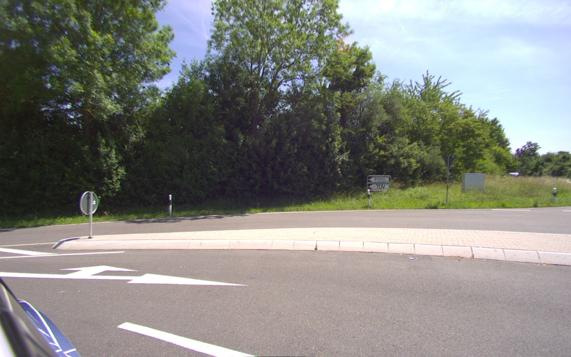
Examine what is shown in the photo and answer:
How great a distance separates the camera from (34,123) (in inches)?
605

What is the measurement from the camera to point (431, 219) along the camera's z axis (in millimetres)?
11357

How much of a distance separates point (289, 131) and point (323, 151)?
2.44 meters

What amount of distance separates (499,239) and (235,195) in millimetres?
14297

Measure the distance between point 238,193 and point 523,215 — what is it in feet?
45.1

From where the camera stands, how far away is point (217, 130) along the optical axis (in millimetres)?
17399

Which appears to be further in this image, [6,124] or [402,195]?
[402,195]

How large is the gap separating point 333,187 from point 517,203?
1015 cm

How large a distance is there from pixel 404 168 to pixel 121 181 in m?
18.5

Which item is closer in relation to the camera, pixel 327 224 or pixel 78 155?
pixel 327 224

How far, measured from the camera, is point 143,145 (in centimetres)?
1715

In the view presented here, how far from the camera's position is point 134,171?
16.4 m

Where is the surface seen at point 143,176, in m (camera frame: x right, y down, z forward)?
(-7.71, -0.06, 16.59)

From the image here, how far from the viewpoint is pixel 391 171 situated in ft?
69.6

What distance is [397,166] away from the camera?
69.1ft

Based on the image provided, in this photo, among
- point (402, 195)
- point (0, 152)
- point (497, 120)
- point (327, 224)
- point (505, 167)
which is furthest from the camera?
point (497, 120)

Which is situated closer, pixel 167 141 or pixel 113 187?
pixel 113 187

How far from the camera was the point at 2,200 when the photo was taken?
14512 mm

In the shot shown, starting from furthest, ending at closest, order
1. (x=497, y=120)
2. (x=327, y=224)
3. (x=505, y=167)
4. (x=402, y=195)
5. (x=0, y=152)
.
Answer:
1. (x=497, y=120)
2. (x=505, y=167)
3. (x=402, y=195)
4. (x=0, y=152)
5. (x=327, y=224)

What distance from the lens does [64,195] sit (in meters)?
15.1

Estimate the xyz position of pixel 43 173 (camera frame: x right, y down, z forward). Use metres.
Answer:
(-12.14, -0.19, 15.15)

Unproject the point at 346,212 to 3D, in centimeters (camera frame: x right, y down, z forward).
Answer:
(320, 167, 1456)

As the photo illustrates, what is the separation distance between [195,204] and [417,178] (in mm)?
15628
